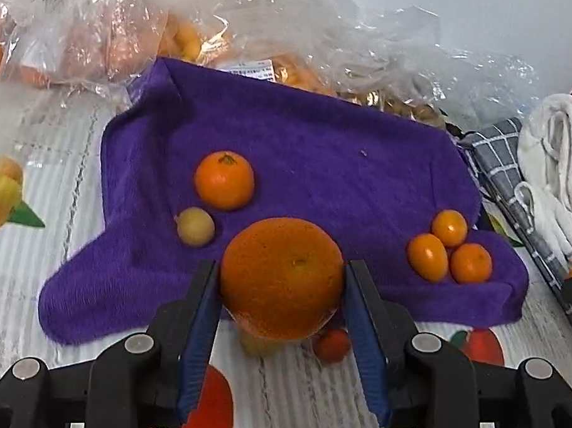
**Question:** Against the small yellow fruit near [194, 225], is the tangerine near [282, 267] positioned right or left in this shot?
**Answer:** Right.

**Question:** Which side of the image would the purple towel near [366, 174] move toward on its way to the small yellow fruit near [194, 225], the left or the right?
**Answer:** Left.

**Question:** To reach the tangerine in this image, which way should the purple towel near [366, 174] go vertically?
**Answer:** Down.

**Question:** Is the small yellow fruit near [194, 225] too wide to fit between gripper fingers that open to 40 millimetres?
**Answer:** No.

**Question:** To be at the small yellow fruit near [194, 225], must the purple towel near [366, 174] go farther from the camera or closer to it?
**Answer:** Closer.

